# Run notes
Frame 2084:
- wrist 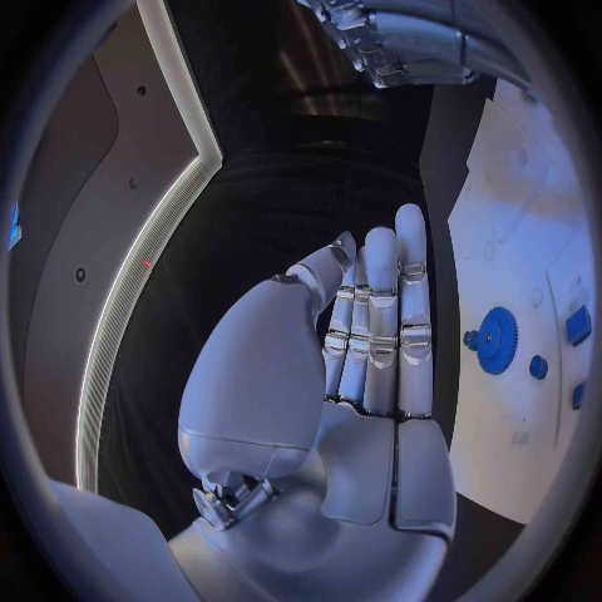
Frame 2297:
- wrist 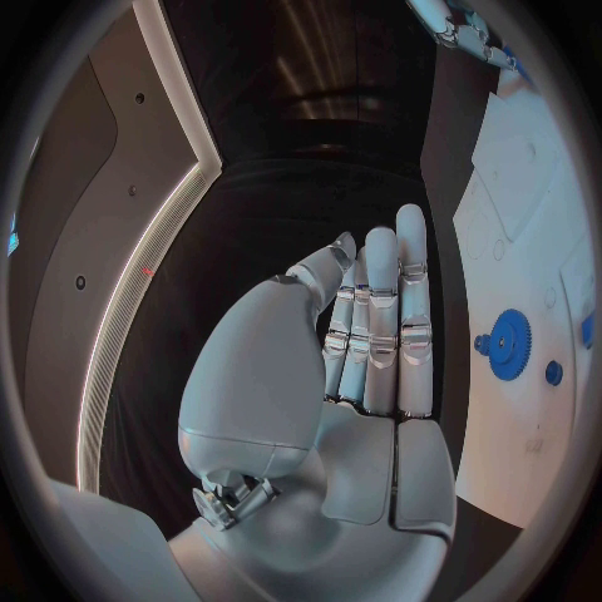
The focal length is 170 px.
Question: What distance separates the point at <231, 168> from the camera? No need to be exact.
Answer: About 141 centimetres.

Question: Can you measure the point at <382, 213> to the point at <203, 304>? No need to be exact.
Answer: About 101 centimetres.

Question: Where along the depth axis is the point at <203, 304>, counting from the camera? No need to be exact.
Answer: About 81 centimetres.

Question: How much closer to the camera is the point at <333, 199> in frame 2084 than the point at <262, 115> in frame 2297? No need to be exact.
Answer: 15 centimetres.

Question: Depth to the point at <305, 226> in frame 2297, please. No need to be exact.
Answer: About 86 centimetres.

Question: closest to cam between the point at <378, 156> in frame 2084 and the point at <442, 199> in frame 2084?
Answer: The point at <442, 199> in frame 2084.

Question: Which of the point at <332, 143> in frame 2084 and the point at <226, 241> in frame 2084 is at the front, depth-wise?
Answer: The point at <226, 241> in frame 2084.

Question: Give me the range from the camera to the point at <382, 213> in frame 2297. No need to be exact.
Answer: About 79 centimetres.

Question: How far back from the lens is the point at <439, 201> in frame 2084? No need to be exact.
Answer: About 34 centimetres.

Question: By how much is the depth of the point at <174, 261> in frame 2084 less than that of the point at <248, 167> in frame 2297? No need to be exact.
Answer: 33 centimetres.

